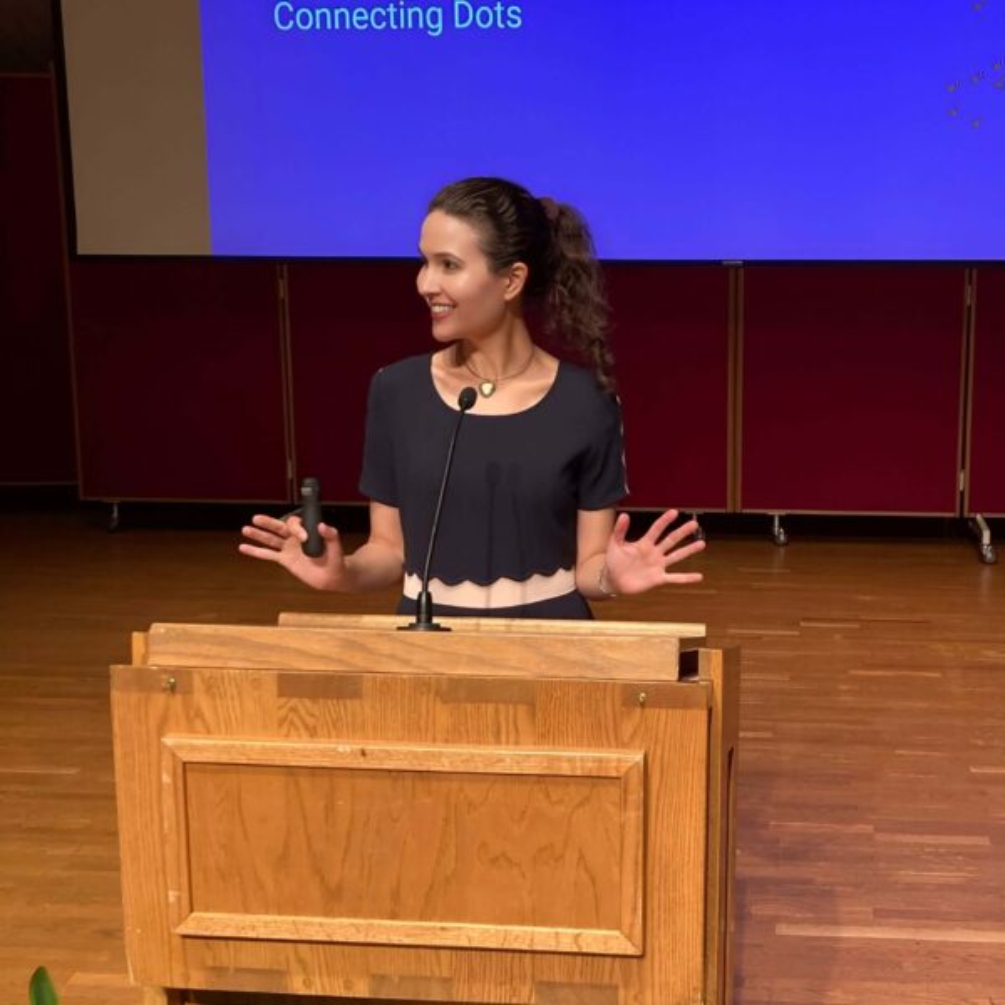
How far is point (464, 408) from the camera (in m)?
3.486
